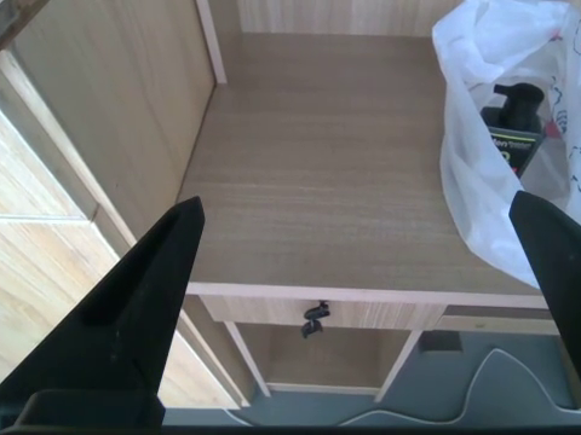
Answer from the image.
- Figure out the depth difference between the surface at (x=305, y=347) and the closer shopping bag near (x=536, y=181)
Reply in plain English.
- The surface at (x=305, y=347) sits 19 inches further back.
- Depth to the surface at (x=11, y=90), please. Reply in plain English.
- Close to 9 inches.
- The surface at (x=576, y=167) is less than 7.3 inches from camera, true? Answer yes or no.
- no
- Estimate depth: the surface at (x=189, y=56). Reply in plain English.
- Approximately 19 inches.
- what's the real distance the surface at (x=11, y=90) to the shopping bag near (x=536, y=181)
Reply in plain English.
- Around 19 inches, point to point.
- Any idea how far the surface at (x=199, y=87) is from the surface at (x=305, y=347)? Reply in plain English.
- Approximately 25 inches.
